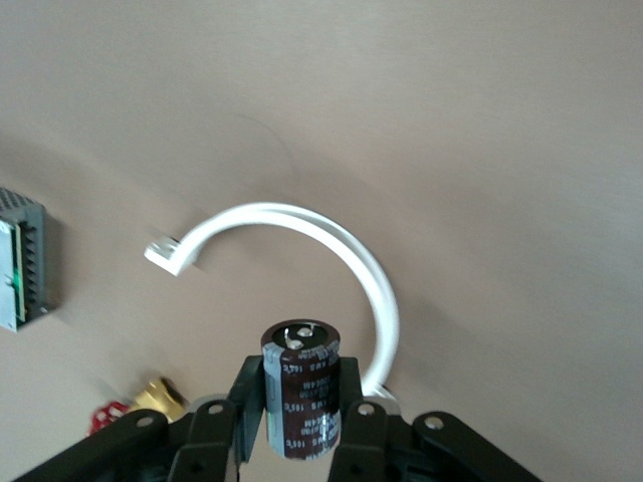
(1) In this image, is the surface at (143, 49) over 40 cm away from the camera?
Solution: Nope
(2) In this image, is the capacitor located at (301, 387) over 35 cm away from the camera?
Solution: Nope
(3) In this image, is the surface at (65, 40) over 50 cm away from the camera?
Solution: Nope
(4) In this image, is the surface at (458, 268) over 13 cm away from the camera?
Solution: Yep
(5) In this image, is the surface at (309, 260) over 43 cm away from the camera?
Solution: Nope
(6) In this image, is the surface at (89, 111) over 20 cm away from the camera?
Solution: Yep
